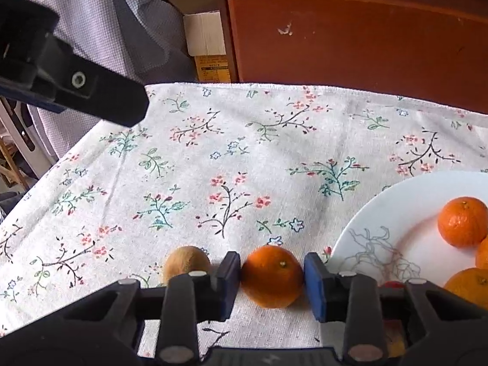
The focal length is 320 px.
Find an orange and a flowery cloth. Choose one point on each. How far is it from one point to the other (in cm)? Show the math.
Orange: at (270, 272), depth ≈ 15.2 cm
Flowery cloth: at (223, 167), depth ≈ 25.2 cm
Gap in the image plane ≈ 6.7 cm
Depth gap = 25.2 - 15.2 = 10.0 cm
Straight-line distance = √(gap in the image plane² + depth gap²) = √(6.7² + 10.0²) = 12.0 cm
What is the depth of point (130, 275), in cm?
18.5
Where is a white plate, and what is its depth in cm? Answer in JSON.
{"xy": [393, 240], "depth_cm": 17.4}
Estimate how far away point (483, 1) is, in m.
0.18
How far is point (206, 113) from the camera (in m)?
0.31
